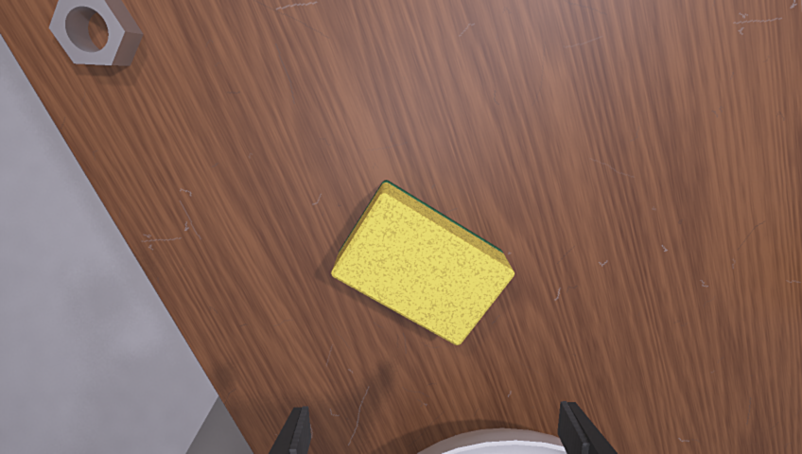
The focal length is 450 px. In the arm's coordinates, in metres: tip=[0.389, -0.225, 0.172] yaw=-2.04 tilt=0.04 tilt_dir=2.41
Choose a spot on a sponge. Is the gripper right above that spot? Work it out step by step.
Sponge: at (422, 264)
Going straight down, the gripper lands at: (421, 280)
Offset right in the image ≈ 0.001 m
Offset up in the image ≈ 0.009 m
Image right, in the arm's axes = (cos(yaw), sin(yaw)) = (cos(-2.04), sin(-2.04)) = (-0.452, -0.892)
Image up, in the arm's axes = (-sin(yaw), cos(yaw)) = (0.892, -0.452)
Move = offset right · image right + offset up · image up = 0.001 · (-0.452, -0.892) + 0.009 · (0.892, -0.452) = (0.008, -0.005) m
Target = tip + move = (0.389, -0.225) + (0.008, -0.005) = (0.397, -0.230) m
Distance to move = √(0.008² + (-0.005)²) = 0.009 m
Lined up (within 0.02 m)? 0.009 < 0.02, so yes
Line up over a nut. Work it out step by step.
Nut: at (79, 40)
Going straight down, the gripper lands at: (421, 280)
Offset right in the image ≈ -0.172 m
Offset up in the image ≈ 0.126 m
Image right, in the arm's axes = (cos(yaw), sin(yaw)) = (cos(-2.04), sin(-2.04)) = (-0.452, -0.892)
Image up, in the arm's axes = (-sin(yaw), cos(yaw)) = (0.892, -0.452)
Move = offset right · image right + offset up · image up = -0.172 · (-0.452, -0.892) + 0.126 · (0.892, -0.452) = (0.190, 0.096) m
Target = tip + move = (0.389, -0.225) + (0.190, 0.096) = (0.579, -0.129) m
Distance to move = √(0.190² + 0.096²) = 0.213 m
Lined up to begin with (within 0.02 m)? 0.213 ≥ 0.02, so no
